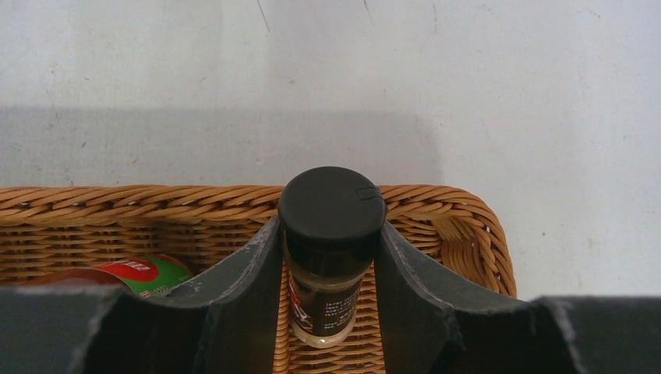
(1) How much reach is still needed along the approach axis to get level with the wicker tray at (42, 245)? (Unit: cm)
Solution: around 2.2 cm
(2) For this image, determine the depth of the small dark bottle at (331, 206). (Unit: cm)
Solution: around 12.1 cm
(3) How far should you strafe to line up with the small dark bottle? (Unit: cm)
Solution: right by 0.1 cm
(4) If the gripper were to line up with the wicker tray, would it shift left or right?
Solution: left
